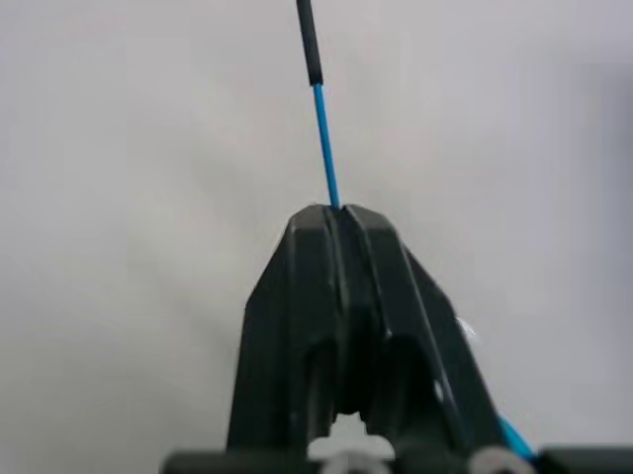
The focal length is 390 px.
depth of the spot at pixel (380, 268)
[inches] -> 2.6in.
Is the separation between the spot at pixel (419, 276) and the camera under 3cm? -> No.
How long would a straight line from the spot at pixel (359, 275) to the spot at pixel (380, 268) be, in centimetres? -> 0.4cm.
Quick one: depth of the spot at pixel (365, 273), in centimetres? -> 6.7cm.
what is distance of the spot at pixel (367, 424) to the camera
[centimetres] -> 7.0cm.
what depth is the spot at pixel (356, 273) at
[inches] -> 2.6in.
